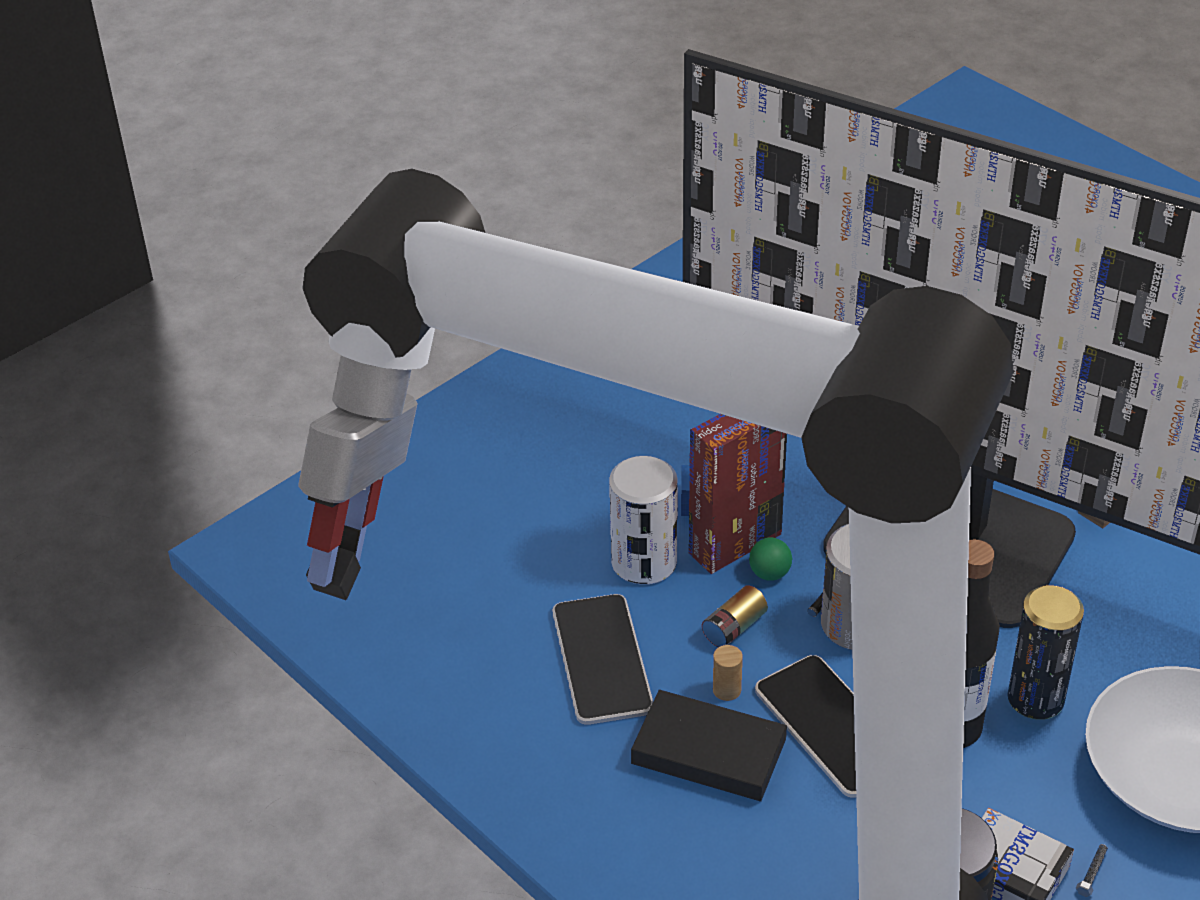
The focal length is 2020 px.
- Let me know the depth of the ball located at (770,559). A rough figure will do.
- roughly 7 feet
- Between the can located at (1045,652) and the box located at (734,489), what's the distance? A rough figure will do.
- roughly 1 foot
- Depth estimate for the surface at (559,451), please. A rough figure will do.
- roughly 7 feet
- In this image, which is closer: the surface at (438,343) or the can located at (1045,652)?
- the can located at (1045,652)
